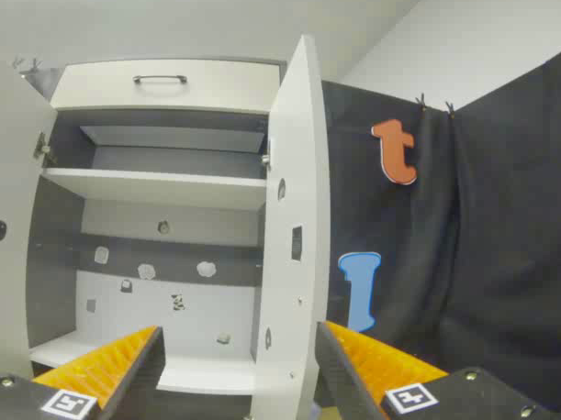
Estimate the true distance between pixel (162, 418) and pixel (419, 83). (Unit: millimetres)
1950 mm

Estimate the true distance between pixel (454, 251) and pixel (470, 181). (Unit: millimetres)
313 mm

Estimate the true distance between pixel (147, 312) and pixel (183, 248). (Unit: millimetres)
224 mm

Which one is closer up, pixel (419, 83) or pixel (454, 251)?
pixel (454, 251)

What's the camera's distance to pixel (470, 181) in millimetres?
979 mm

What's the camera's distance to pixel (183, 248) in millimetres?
728 mm

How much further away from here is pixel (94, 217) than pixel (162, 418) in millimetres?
187 mm

